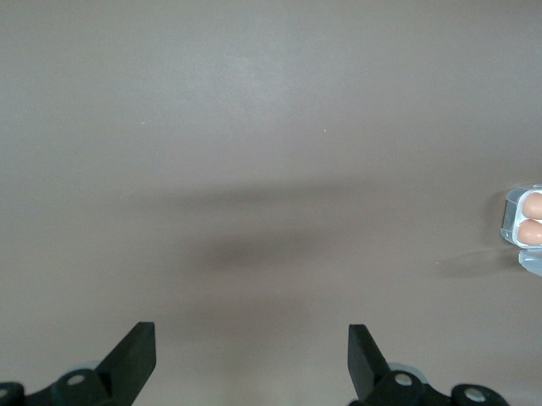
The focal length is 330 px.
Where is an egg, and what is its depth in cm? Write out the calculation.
Pixel: (529, 232)
Opposite edges: (529, 219), (529, 244)
Apparent size = 244 - 219 = 25 px
Actual size ≈ 4.1 cm
Depth = focal length · actual size / apparent size = 330 · 4.1 / 25 = 54.1 cm
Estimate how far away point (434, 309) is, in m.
0.597
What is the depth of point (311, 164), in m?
0.521
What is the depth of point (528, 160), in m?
0.544
